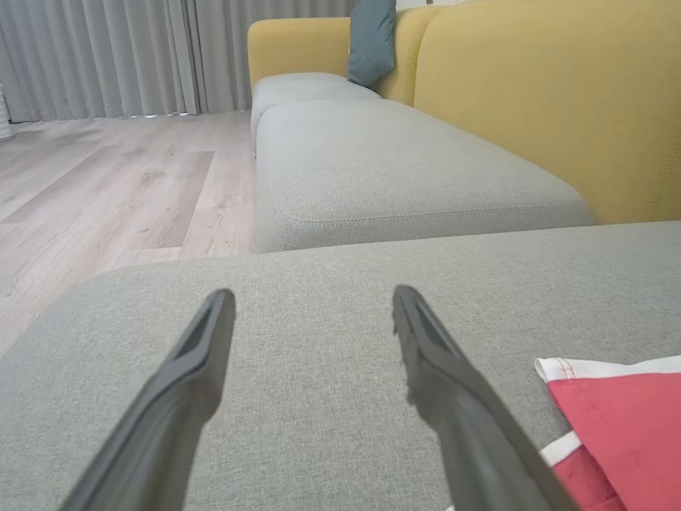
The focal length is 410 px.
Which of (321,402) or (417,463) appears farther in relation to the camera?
(321,402)

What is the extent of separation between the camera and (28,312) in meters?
0.951

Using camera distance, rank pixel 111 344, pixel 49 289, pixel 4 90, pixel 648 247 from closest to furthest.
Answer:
pixel 111 344 < pixel 648 247 < pixel 49 289 < pixel 4 90

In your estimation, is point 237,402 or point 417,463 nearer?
point 417,463

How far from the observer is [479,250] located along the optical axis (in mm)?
448

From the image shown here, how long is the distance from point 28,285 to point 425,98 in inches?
55.56

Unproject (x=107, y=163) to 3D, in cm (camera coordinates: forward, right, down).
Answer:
(210.3, -125.6, -50.2)

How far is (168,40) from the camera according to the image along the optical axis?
10.455ft

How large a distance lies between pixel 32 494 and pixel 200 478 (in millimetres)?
96

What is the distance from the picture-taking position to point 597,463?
0.205 metres

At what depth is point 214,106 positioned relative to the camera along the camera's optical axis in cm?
349.8

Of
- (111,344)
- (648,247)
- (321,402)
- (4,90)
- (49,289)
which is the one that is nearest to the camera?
(321,402)

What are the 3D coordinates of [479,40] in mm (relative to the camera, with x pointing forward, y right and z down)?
(1125, 376, -583)

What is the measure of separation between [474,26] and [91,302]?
1201mm

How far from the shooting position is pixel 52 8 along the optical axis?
9.654 ft

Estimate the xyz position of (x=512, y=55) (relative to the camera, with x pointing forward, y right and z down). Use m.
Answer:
(0.987, 0.405, -0.472)

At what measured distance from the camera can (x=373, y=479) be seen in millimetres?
213

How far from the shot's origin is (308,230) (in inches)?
24.68

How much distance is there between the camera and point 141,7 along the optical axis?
3.053 m

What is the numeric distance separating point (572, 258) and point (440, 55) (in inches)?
45.24

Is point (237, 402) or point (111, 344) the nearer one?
point (237, 402)

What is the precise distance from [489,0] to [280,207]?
0.969 meters

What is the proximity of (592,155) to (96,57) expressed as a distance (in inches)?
145.30
